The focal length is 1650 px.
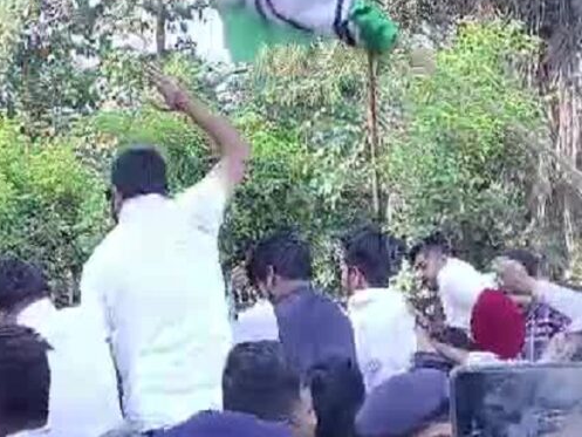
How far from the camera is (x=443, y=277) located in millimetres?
6468

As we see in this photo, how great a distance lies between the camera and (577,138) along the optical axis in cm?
1378

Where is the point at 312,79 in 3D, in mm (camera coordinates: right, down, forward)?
(174, -1151, 13618)

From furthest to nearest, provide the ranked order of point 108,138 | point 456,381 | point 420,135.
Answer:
point 108,138 → point 420,135 → point 456,381

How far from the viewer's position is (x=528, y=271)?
21.8ft

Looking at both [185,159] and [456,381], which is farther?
[185,159]

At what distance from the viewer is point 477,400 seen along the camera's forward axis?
1.97 m

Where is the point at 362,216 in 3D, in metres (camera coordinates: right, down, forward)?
(0.58, -0.02, 13.40)

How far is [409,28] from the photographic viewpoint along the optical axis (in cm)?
1386

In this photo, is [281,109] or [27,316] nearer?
[27,316]

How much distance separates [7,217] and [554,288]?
27.1 feet

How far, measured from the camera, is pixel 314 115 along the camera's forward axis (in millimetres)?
13822

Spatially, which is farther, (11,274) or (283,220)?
(283,220)

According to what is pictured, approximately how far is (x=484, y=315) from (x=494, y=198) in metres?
6.62

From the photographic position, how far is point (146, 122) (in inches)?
551

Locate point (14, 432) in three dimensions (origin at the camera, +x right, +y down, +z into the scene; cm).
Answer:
(-51, 40, 304)

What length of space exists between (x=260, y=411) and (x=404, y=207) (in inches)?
361

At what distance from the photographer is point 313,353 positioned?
185 inches

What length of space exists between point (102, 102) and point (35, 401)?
13.4 meters

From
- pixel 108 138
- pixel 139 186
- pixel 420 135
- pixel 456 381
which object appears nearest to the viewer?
pixel 456 381

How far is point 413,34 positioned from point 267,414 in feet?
35.0

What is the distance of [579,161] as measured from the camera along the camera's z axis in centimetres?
1386

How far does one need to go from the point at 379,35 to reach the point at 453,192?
21.1 ft
